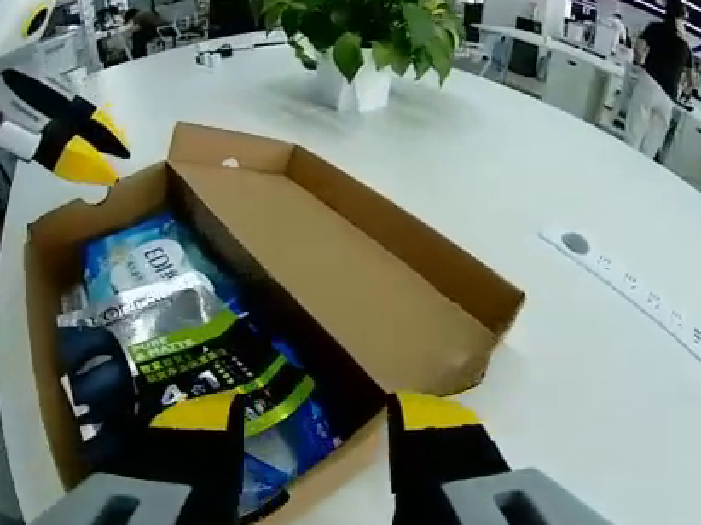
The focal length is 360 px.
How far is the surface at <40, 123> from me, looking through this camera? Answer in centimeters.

The camera is 15.7 centimeters from the surface at <40, 123>.

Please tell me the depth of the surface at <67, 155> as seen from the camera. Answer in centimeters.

Its depth is about 17.8 centimeters.

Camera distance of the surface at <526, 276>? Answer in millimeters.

I'd estimate 337 millimeters.

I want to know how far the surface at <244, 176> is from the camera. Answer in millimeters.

It's 343 millimeters away.

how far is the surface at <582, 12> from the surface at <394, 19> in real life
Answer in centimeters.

Around 620.0 centimeters.

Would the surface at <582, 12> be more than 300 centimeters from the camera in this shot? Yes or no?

Yes

